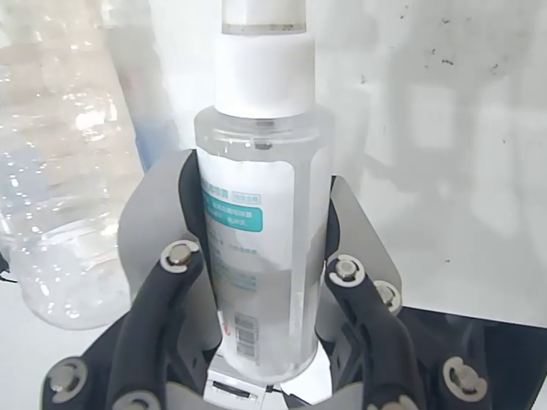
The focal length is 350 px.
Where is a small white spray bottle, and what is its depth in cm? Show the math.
Location: (264, 138)
Edges: (196, 136), (333, 136)
Size in pixels = 333 − 196 = 137 px
Real size ≈ 3.8 cm
Depth = focal length × real size / size in pixels = 350 × 3.8 / 137 = 9.7 cm
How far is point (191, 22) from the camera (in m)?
0.137
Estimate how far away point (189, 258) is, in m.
0.089
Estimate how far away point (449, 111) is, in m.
0.130
